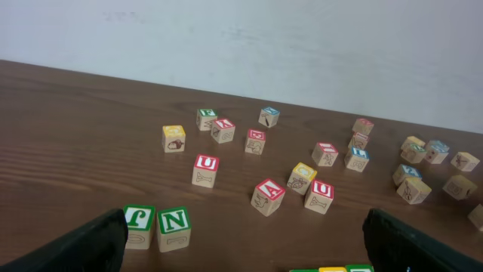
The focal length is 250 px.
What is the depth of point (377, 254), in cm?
8.2
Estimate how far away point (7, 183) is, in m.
0.28
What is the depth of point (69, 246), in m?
0.07
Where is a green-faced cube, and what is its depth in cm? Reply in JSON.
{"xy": [173, 218], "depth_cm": 24.6}
